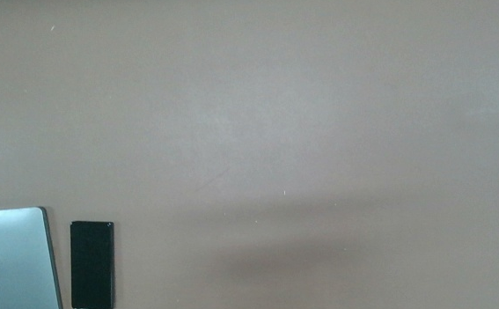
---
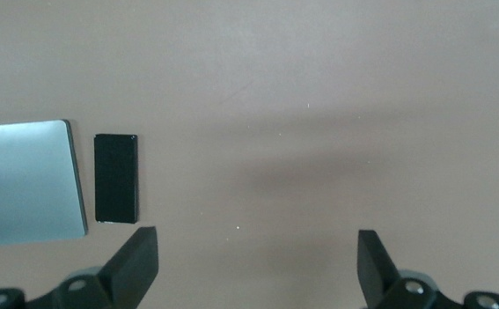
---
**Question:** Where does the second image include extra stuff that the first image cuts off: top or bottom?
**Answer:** Bottom

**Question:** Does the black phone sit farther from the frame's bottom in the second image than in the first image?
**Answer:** Yes

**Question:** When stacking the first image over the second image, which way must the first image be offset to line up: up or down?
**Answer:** Up

